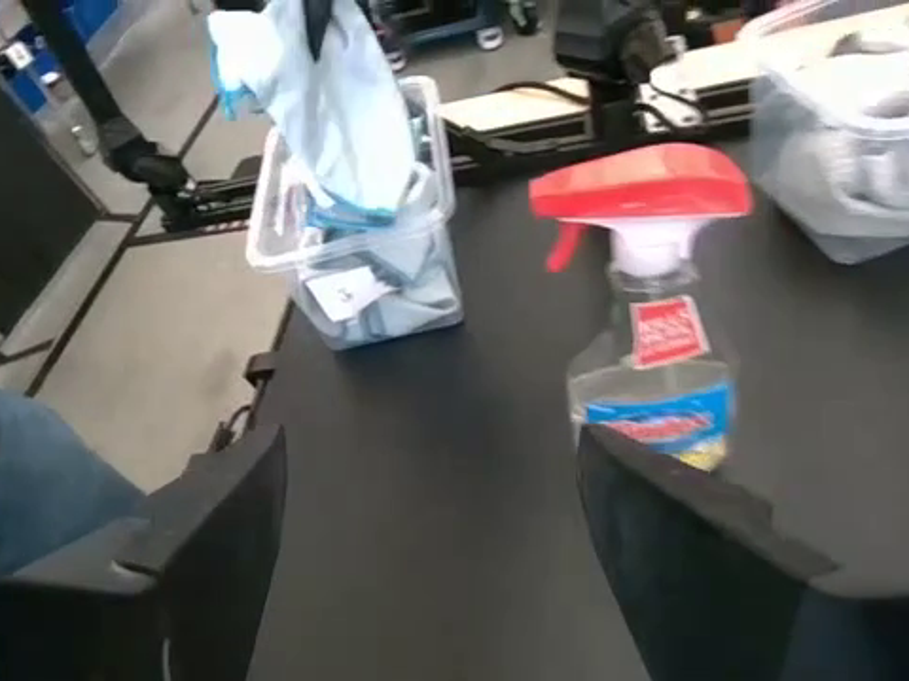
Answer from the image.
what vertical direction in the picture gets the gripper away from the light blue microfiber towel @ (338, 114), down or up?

Down.

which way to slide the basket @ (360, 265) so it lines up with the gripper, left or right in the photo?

Right.

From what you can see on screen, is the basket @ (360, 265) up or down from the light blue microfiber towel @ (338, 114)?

Down.

